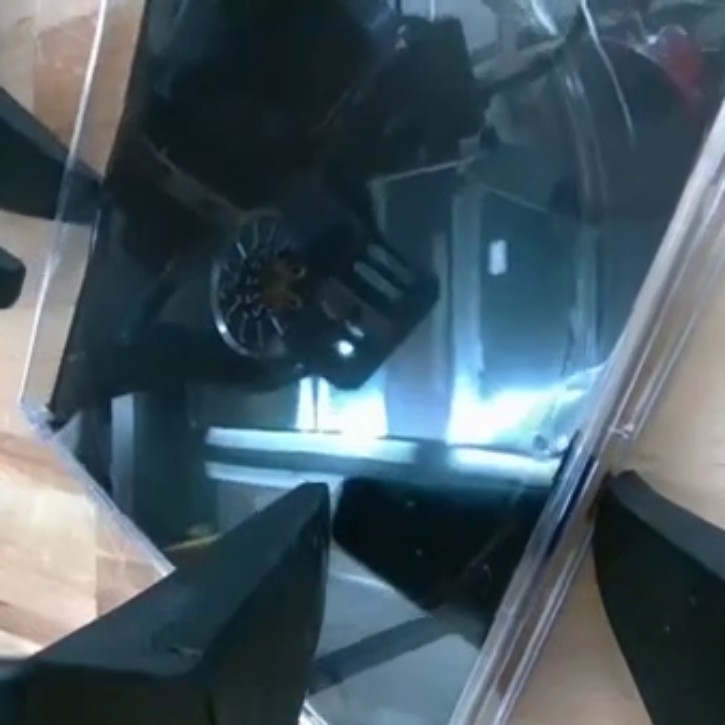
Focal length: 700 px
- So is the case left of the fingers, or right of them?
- left
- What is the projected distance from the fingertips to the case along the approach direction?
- 0.015 m
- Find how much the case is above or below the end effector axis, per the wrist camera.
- 0.039 m up
